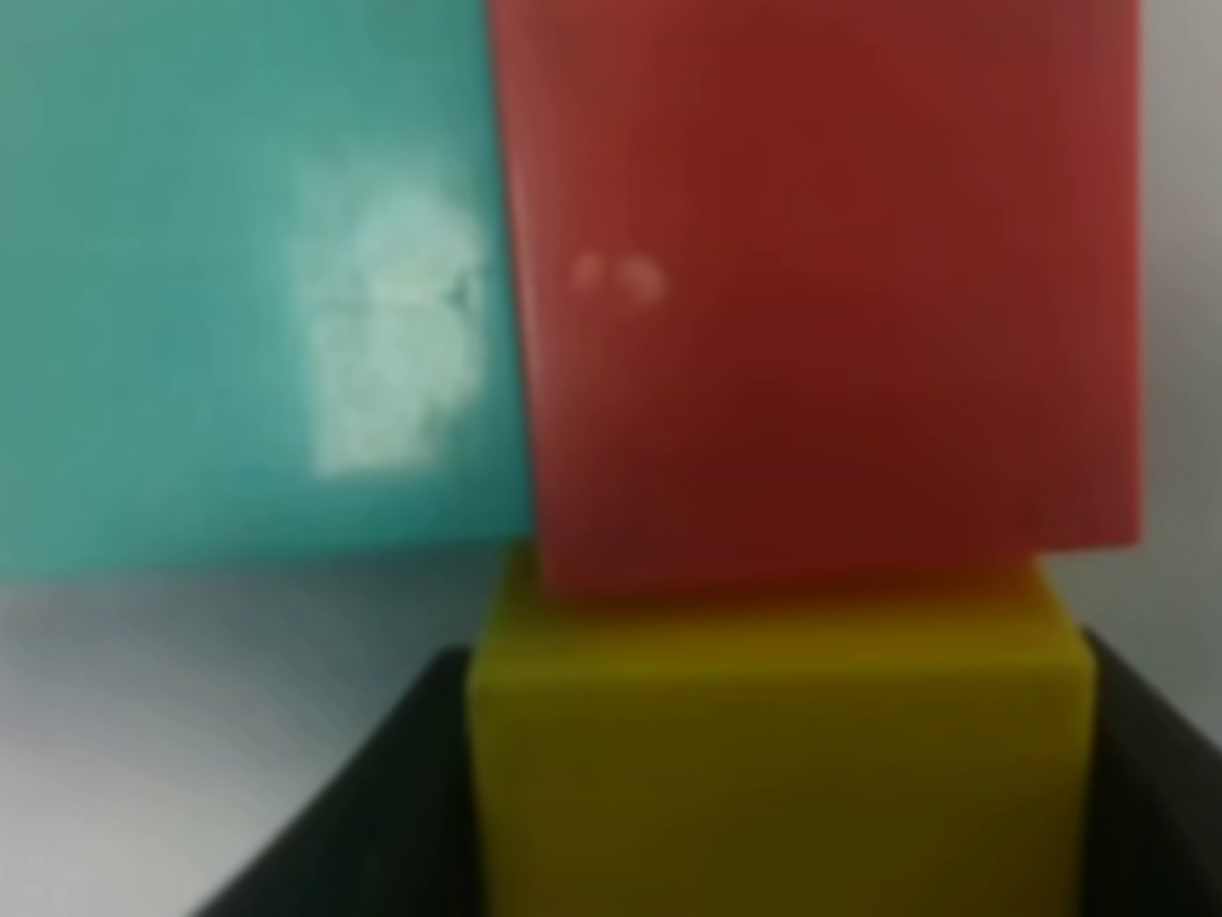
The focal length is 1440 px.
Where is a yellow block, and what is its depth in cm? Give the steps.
Position in the image: (771, 738)
Edges: (471, 738), (1093, 738)
Apparent span = 1093 - 471 = 622 px
True span ≈ 4.2 cm
Distance from the camera = focal length · true span / apparent span = 1440 · 4.2 / 622 = 9.7 cm
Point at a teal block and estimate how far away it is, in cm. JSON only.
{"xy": [222, 234], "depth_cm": 9.5}
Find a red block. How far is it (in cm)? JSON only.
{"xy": [819, 246], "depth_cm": 9.1}
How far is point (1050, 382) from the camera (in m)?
0.093
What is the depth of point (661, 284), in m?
0.092
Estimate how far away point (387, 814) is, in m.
0.090
